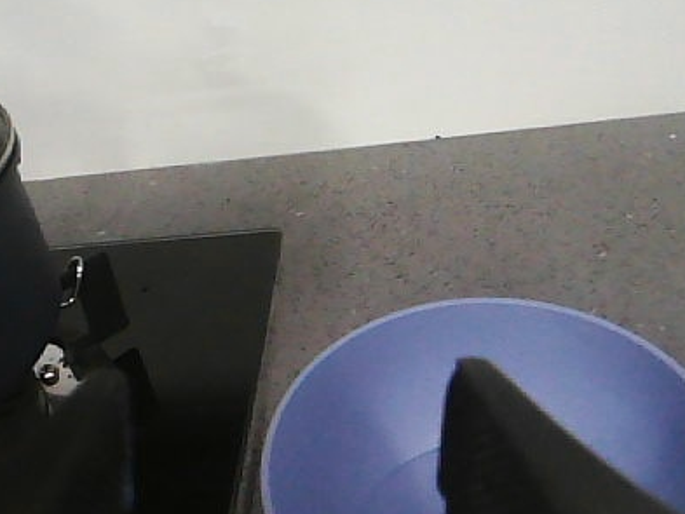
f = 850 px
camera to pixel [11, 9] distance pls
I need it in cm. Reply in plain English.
Seen from the camera, pixel [11, 9] lies at a depth of 55.6 centimetres.
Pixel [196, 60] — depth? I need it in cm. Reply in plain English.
The z-distance from the camera to pixel [196, 60] is 57.8 centimetres.
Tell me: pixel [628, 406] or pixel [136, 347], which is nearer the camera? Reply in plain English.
Between pixel [136, 347] and pixel [628, 406], the nearer to the camera turns out to be pixel [628, 406].
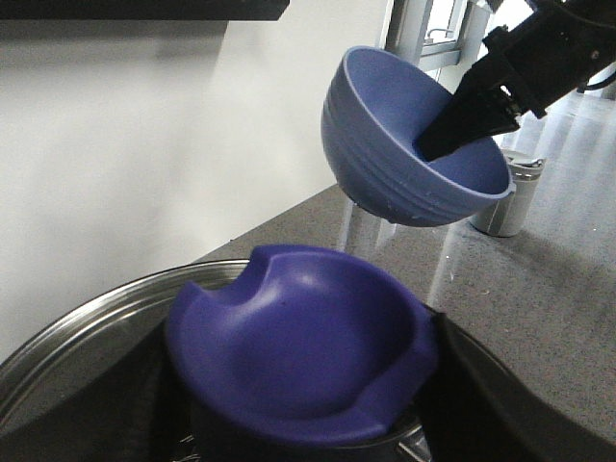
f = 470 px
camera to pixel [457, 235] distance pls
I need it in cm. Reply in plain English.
Seen from the camera, pixel [457, 235] lies at a depth of 76.7 centimetres.
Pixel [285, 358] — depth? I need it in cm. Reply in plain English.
The z-distance from the camera to pixel [285, 358] is 10.0 centimetres.
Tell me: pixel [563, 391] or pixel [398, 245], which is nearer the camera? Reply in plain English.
Between pixel [398, 245] and pixel [563, 391], the nearer to the camera turns out to be pixel [563, 391].
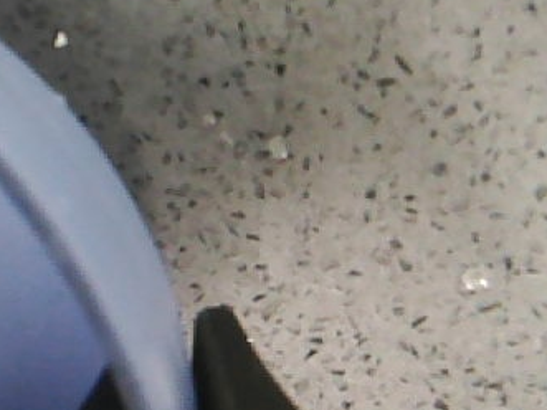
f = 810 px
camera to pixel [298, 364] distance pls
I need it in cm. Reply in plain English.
Seen from the camera, pixel [298, 364] lies at a depth of 16.2 centimetres.
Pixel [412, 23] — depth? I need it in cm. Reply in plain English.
The z-distance from the camera to pixel [412, 23] is 14.3 centimetres.
